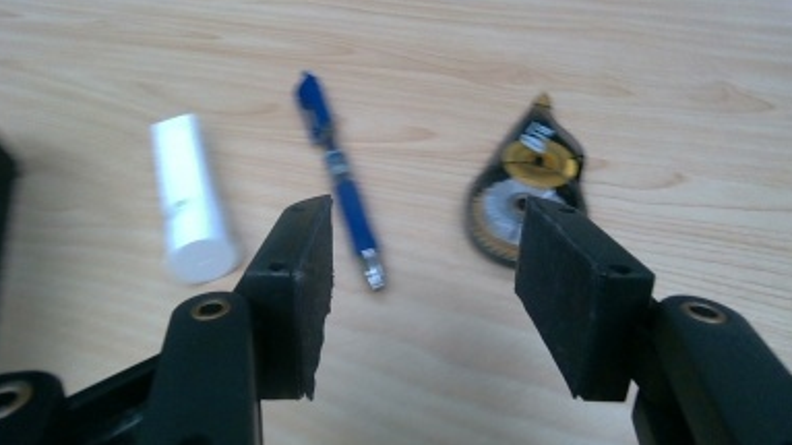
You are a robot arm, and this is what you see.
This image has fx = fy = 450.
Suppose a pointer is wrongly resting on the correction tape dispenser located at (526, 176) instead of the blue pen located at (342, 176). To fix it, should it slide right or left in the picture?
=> Left.
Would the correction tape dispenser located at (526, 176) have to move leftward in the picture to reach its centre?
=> Yes.
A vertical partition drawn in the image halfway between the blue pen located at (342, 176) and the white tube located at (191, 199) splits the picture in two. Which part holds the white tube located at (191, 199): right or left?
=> Left.
